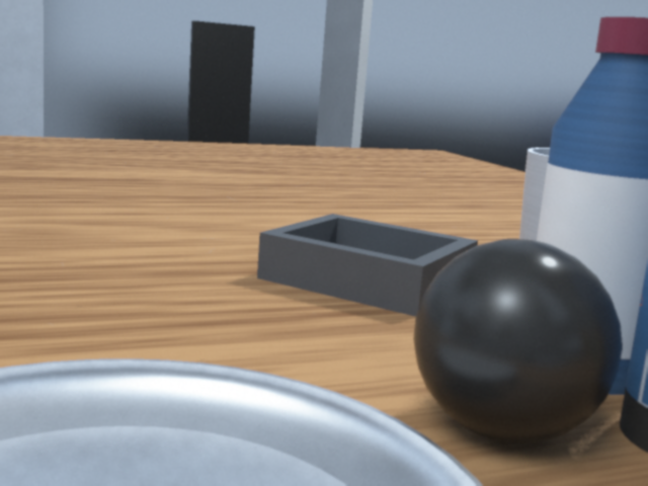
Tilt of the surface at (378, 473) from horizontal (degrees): 25
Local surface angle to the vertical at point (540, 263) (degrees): 66
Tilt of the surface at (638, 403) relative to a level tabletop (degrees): 89
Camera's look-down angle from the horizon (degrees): 13
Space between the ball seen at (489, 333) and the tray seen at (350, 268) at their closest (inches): 3
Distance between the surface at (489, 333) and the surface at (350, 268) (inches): 7
